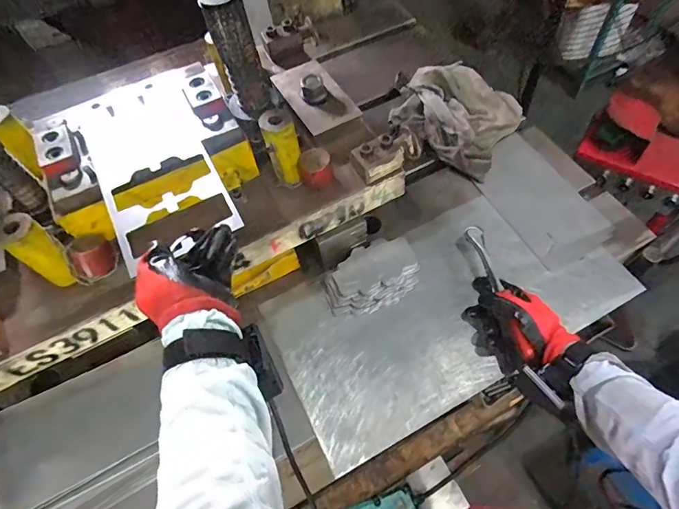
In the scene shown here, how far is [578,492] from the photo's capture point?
1.25m

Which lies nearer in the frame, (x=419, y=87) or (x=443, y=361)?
(x=443, y=361)

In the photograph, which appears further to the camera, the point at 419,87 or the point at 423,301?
the point at 419,87

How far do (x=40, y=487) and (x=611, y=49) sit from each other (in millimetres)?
2645

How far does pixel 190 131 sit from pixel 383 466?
3.335 feet

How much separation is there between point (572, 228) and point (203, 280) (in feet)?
1.87

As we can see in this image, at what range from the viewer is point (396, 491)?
1.19 metres

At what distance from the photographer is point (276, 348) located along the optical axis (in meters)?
0.63

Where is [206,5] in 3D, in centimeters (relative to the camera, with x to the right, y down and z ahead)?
(-14.4, -27.3, 50.1)

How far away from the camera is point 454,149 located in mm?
743

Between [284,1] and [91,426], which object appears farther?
[284,1]

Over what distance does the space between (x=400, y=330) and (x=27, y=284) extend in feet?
1.55

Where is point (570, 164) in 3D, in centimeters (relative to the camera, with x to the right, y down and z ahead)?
(41.0, -15.9, 76.2)

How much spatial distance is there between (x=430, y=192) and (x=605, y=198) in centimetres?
29.5

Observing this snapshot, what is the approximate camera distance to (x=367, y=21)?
103.2 cm

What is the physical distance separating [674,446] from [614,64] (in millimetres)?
2537

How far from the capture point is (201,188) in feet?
1.66

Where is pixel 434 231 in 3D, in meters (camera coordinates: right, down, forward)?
(0.149, -0.036, 0.684)

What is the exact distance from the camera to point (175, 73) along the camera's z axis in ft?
2.04

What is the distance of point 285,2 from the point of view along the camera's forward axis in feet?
3.22

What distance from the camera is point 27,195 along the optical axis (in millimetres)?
577

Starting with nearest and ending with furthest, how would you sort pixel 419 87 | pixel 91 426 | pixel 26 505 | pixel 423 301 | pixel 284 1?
pixel 26 505 < pixel 91 426 < pixel 423 301 < pixel 419 87 < pixel 284 1

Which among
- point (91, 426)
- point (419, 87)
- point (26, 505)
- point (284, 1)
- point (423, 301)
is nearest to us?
point (26, 505)
